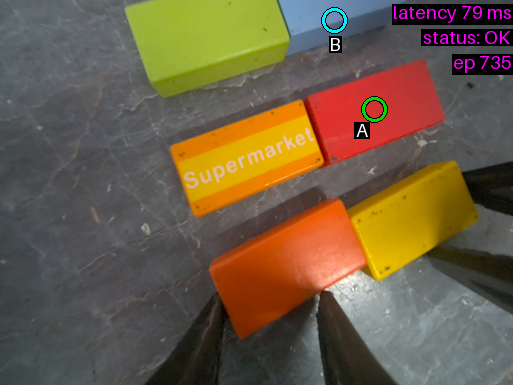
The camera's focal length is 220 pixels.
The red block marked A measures 29 millimeters across.
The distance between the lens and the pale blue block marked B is 95 millimeters.
